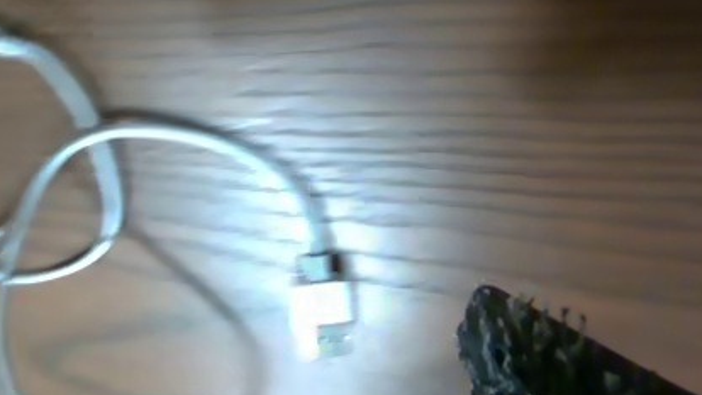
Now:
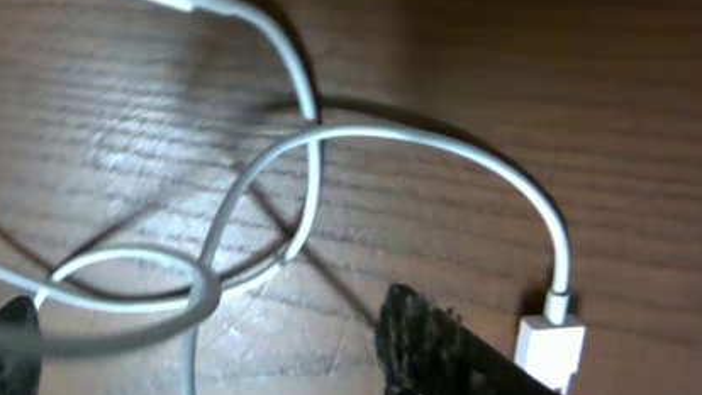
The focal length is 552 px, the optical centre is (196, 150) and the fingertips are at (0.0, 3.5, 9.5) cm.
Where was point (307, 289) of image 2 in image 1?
[139, 260]
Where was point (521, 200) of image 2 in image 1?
[269, 178]
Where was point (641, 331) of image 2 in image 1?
[403, 284]
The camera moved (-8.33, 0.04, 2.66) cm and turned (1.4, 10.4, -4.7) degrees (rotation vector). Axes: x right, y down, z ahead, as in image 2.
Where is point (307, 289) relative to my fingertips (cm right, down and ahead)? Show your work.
In image 1: (139, 260)
Lens distortion: small
Without the rotation = (139, 260) rotated by (-1.4, -10.4, 4.7) degrees = (24, 269)
Parallax in x = 24 − 307 = -283 px
Pixels from centre = 24 − 196 = -172 px
Depth = (focal length × move right − pixels from centre × move ahead) ÷ parallax = (552 × (-8.33) − (-172) × 2.66) ÷ (-283) = (-4598.16 − (-457.52)) ÷ (-283) = -4140.64 ÷ (-283) = 14.6 cm
Right of the camera = (x − centre x) × depth ÷ focal length = (307 − 196) × 14.6 ÷ 552 = 2.9 cm
Down from the camera = (y − centre y) × depth ÷ focal length = (289 − 150) × 14.6 ÷ 552 = 3.7 cm
Offset = (right, down, depth) − fingertips = (2.9, 3.7, 14.6) − (0.0, 3.5, 9.5) = (2.9, 0.2, 5.1) cm
Between the fingers? no
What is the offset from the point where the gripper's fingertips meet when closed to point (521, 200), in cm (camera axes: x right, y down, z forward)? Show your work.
In image 1: (269, 178)
Lens distortion: small
Without the rotation = (269, 178) rotated by (-1.4, -10.4, 4.7) degrees = (165, 193)
Parallax in x = 165 − 521 = -356 px
Pixels from centre = 165 − 196 = -31 px
Depth = (focal length × move right − pixels from centre × move ahead) ÷ parallax = (552 × (-8.33) − (-31) × 2.66) ÷ (-356) = (-4598.16 − (-82.46)) ÷ (-356) = -4515.7 ÷ (-356) = 12.7 cm
Right of the camera = (x − centre x) × depth ÷ focal length = (521 − 196) × 12.7 ÷ 552 = 7.5 cm
Down from the camera = (y − centre y) × depth ÷ focal length = (200 − 150) × 12.7 ÷ 552 = 1.2 cm
Offset = (right, down, depth) − fingertips = (7.5, 1.2, 12.7) − (0.0, 3.5, 9.5) = (7.5, -2.3, 3.2) cm
Between the fingers? no
